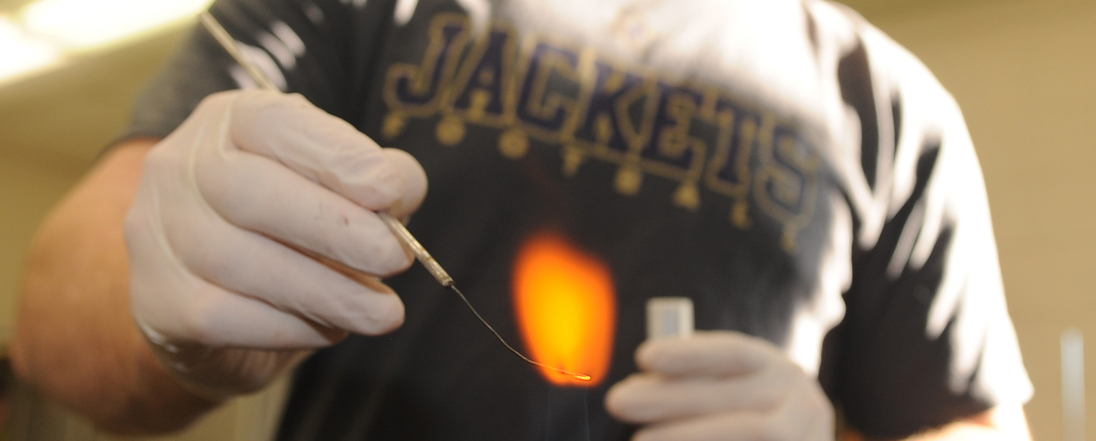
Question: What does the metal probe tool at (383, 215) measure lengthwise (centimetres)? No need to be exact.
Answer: It measures roughly 21 cm.

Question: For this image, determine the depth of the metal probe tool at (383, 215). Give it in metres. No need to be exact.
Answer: Estimated at 0.32 m.

